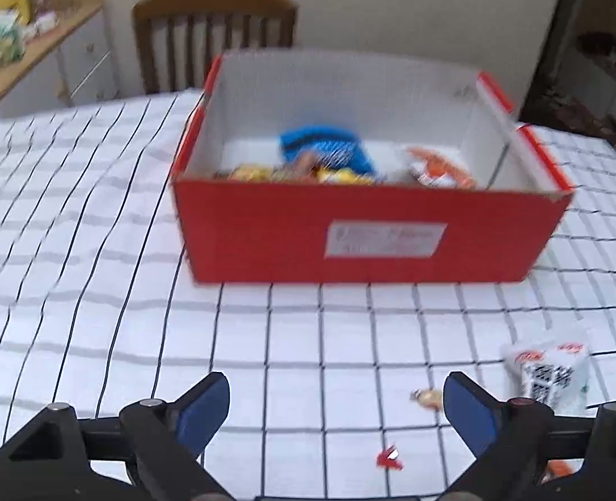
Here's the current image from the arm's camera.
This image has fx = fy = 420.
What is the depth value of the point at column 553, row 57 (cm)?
245.7
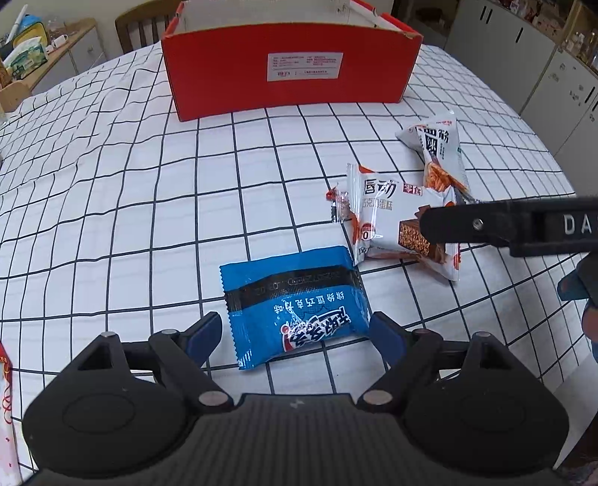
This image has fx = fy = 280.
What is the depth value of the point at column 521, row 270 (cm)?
21.1
